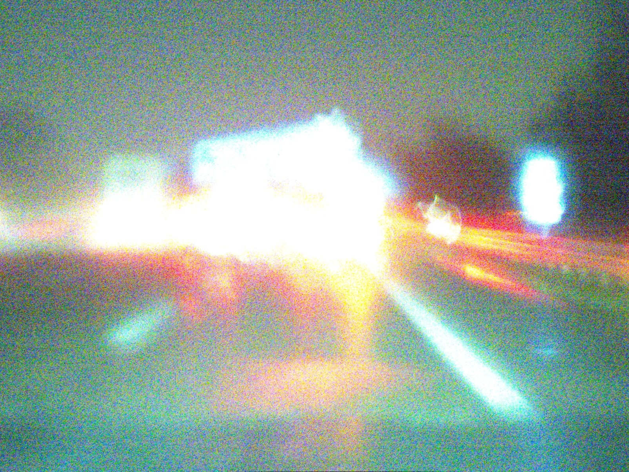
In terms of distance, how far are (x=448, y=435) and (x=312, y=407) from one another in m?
1.53

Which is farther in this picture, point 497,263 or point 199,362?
point 497,263

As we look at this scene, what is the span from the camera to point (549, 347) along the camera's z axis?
38891mm

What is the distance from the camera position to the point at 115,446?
8.81 meters

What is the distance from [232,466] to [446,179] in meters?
31.5

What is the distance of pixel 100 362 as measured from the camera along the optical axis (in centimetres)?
1370

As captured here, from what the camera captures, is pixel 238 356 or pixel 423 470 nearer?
pixel 423 470

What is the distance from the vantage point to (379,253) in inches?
1347

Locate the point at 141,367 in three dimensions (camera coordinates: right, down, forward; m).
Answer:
(-1.69, 1.28, 13.16)

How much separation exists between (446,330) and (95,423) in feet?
27.0

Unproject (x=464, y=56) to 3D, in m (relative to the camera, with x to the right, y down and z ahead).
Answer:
(4.34, -5.15, 38.94)

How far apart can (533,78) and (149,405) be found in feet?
97.3

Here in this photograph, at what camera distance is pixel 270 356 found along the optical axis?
14.3 metres

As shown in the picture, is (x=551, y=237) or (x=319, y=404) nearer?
(x=319, y=404)

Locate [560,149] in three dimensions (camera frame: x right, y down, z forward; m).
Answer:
(7.11, -2.49, 38.84)

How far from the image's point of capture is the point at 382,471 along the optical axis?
312 inches

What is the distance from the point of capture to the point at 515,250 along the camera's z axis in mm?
39085

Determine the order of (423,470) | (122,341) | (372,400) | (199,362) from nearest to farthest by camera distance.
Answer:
1. (423,470)
2. (372,400)
3. (199,362)
4. (122,341)

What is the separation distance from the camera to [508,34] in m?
38.8

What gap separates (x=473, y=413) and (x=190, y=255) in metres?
35.2

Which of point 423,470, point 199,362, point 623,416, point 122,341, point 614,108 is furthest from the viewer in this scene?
point 614,108

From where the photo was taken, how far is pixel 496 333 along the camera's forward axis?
39.1m

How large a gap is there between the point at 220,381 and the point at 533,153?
27.9 meters
